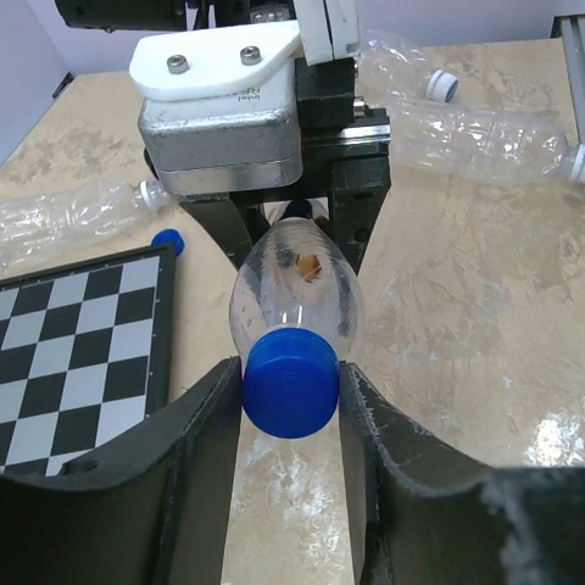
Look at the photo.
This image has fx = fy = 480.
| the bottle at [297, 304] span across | 0.049 m. |
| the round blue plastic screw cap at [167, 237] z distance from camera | 0.466 m. |
